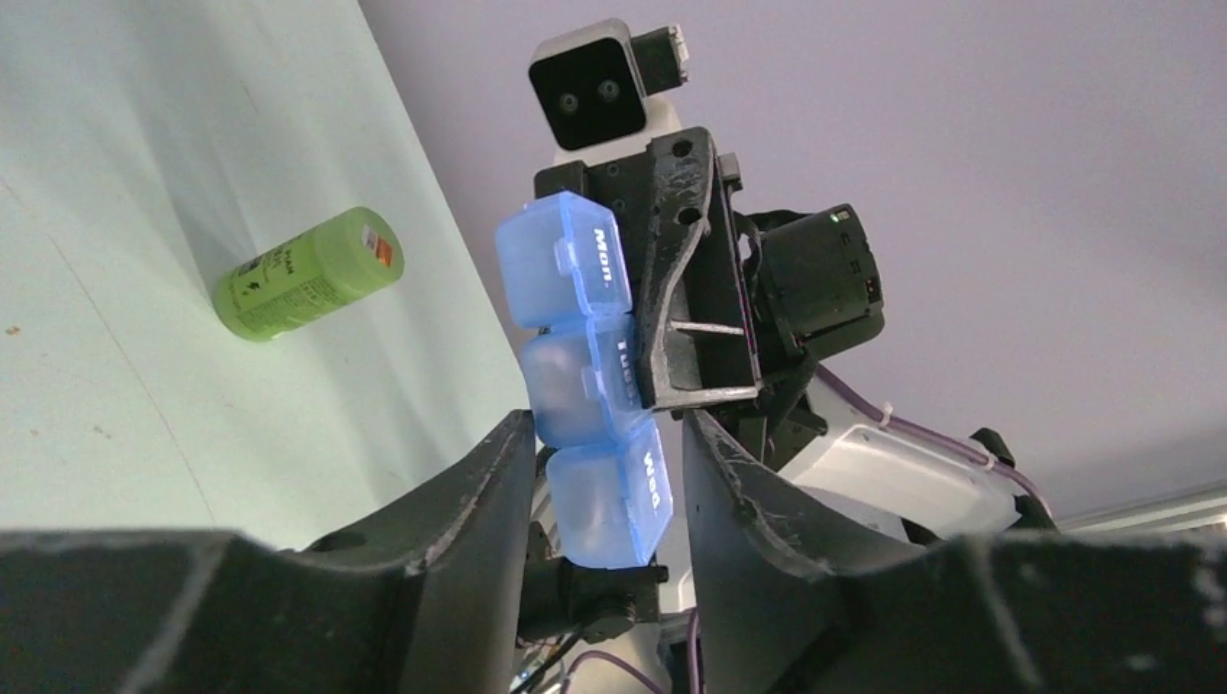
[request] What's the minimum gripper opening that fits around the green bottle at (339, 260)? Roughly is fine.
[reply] 5 centimetres.
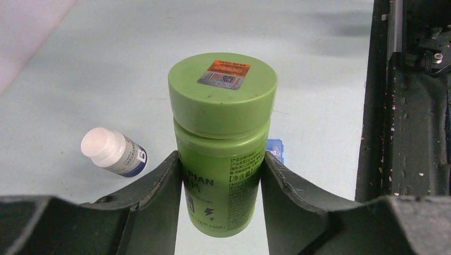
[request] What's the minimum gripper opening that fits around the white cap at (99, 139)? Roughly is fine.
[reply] 4 centimetres.
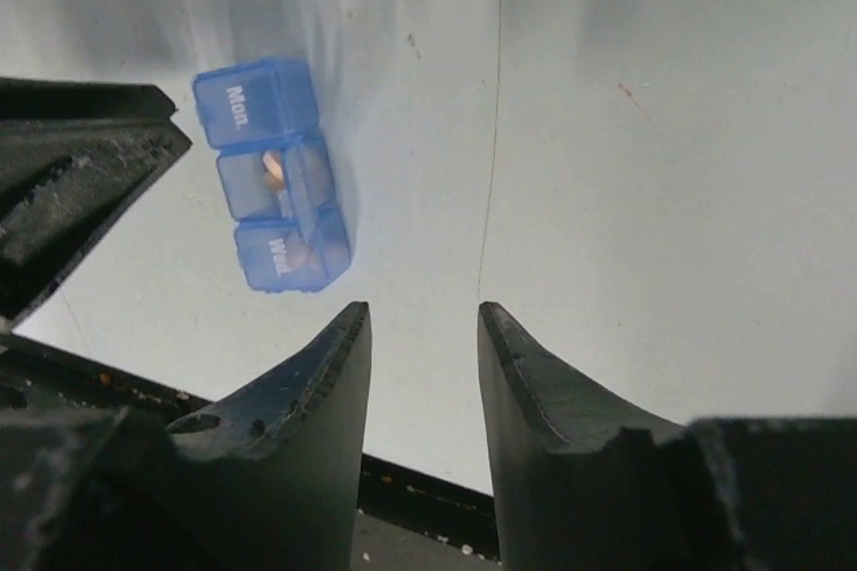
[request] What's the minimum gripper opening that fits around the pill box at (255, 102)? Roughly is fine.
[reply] 4 centimetres.
